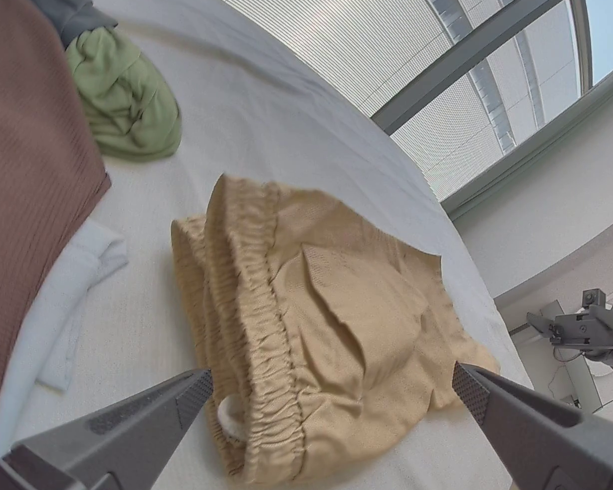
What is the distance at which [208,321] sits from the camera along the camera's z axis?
0.125 meters

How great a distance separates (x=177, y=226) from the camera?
0.470 feet

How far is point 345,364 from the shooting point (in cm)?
14.2

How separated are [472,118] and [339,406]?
6.087 ft

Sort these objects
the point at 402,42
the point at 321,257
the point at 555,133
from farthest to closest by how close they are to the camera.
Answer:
the point at 555,133
the point at 402,42
the point at 321,257

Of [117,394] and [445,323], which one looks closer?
[117,394]

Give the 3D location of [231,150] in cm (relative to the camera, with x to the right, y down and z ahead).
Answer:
(-7.9, -9.8, 25.7)

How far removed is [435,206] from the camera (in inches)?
42.33

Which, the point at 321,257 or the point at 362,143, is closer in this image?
the point at 321,257

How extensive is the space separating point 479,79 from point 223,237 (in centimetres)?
174.7

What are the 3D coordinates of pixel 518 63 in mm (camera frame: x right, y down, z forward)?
(1270, -1115, 1053)

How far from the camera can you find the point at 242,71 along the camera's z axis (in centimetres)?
38.4

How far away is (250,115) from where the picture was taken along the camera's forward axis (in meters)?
0.321

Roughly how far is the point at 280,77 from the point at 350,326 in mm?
546

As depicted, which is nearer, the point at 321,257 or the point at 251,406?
the point at 251,406

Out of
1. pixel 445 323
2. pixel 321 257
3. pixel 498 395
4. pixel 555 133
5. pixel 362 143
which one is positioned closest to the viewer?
pixel 498 395

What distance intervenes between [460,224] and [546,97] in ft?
3.997

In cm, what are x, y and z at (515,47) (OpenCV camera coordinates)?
(118.7, -115.7, 96.9)

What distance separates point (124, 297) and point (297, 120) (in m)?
0.399

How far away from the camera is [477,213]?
1.822 metres

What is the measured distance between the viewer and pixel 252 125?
0.311 meters

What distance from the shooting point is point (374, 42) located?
1.030 meters

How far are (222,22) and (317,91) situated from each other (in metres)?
0.325
